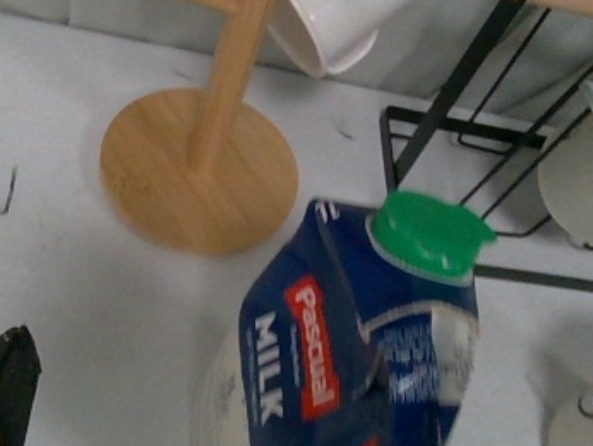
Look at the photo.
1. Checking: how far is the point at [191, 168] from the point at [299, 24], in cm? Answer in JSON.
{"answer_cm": 11.7}
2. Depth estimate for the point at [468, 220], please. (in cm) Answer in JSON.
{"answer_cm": 20.3}
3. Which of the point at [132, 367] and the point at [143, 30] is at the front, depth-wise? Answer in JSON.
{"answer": "point at [132, 367]"}
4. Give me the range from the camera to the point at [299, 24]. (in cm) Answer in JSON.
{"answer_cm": 34.6}
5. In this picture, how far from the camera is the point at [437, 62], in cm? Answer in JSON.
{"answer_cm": 48.9}
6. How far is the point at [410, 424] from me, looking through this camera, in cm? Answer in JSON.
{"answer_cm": 17.4}
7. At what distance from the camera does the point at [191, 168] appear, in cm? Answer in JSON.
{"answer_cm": 41.6}
